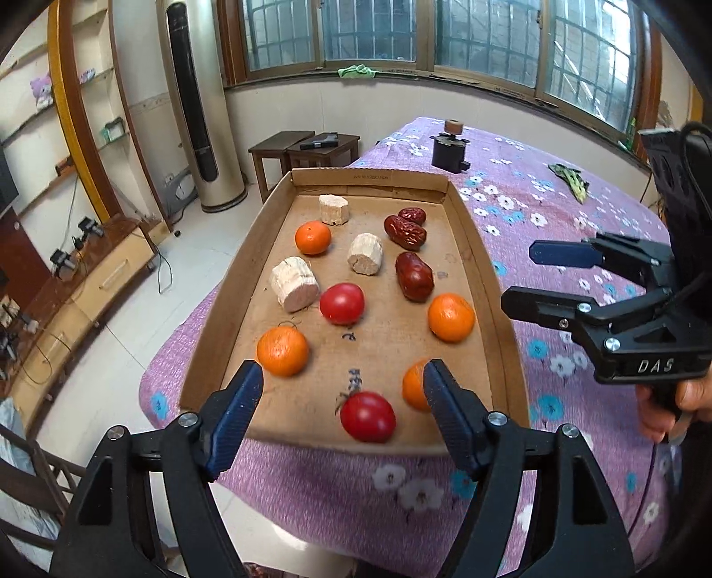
deeper of the spot at pixel (332, 385) and the spot at pixel (326, 522): The spot at pixel (332, 385)
deeper of the spot at pixel (202, 303) and the spot at pixel (108, 310): The spot at pixel (108, 310)
deeper of the spot at pixel (229, 235) and the spot at pixel (310, 363): The spot at pixel (229, 235)
viewer distance to the spot at pixel (148, 148): 133 centimeters
Euclidean the spot at pixel (202, 303)–the spot at pixel (310, 363): 13 centimeters
